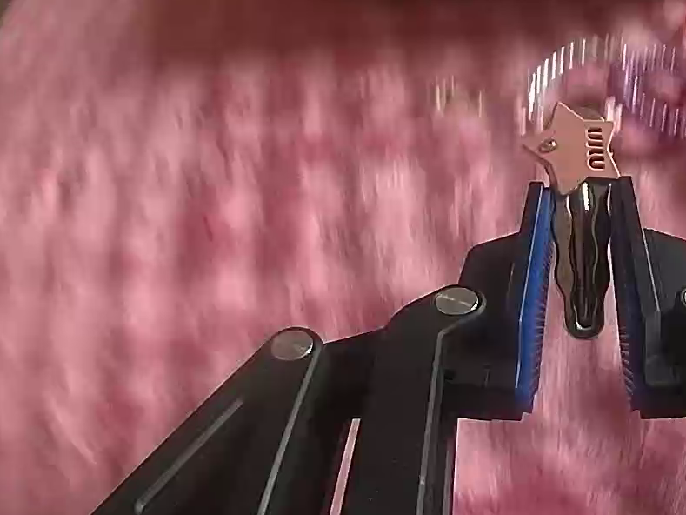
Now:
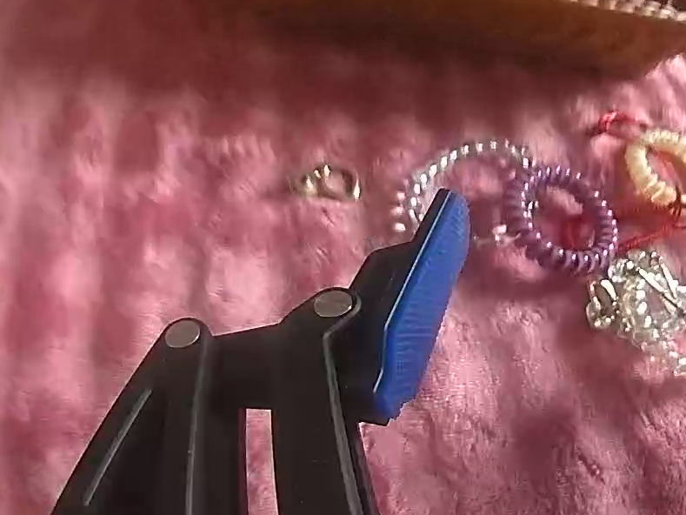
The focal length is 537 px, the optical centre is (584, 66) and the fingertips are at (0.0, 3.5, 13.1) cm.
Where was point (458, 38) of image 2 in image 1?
out of view
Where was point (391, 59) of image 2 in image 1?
out of view
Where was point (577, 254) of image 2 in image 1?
[680, 129]
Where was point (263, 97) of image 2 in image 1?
[385, 45]
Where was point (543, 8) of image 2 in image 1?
out of view
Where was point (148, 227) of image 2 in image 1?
[301, 157]
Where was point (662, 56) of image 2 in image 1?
out of view
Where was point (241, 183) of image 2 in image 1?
[378, 110]
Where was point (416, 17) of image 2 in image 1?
out of view
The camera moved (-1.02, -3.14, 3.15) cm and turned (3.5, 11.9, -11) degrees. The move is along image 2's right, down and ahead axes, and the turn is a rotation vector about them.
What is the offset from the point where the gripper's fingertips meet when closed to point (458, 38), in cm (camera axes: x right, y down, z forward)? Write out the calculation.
Same point in image 1: out of view, so can't triangulate
Estimated depth ≈ 25.7 cm
Right of the camera = (x - centre x) * depth / focal length = (458 - 584) * 25.7 / 537 = -6.0 cm
Down from the camera = (y - centre y) * depth / focal length = (38 - 66) * 25.7 / 537 = -1.3 cm
Offset = (right, down, depth) - fingertips = (-6.0, -1.3, 25.7) - (0.0, 3.5, 13.1) = (-6.0, -4.8, 12.6) cm
Between the fingers? no
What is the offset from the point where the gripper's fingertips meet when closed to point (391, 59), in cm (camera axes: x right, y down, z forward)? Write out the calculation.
Same point in image 1: out of view, so can't triangulate
Estimated depth ≈ 24.2 cm
Right of the camera ≈ -9.1 cm
Down from the camera ≈ -0.3 cm
Offset = (right, down, depth) - fingertips = (-9.1, -0.3, 24.2) - (0.0, 3.5, 13.1) = (-9.1, -3.8, 11.1) cm
Between the fingers? no
